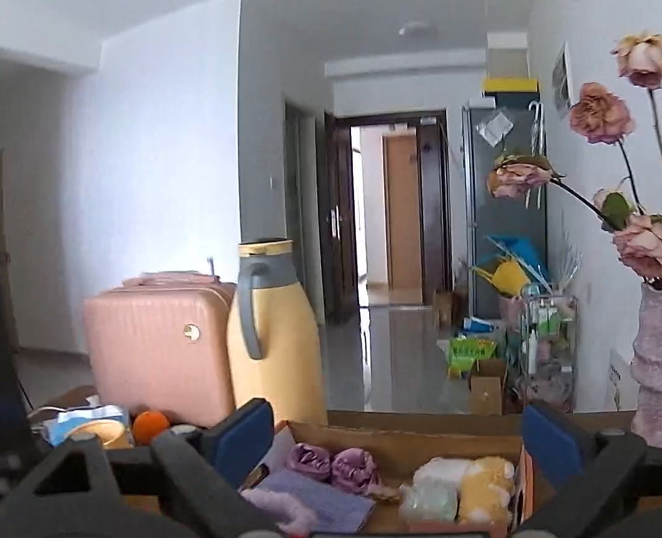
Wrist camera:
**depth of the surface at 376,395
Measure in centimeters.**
Somewhere near 278.4 centimeters.

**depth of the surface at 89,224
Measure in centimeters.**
Somewhere near 334.7 centimeters.

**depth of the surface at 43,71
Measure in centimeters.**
Somewhere near 338.8 centimeters.

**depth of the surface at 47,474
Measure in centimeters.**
Somewhere near 6.7 centimeters.

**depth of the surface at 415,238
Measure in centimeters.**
Somewhere near 500.3 centimeters.

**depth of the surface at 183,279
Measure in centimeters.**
Somewhere near 78.1 centimeters.

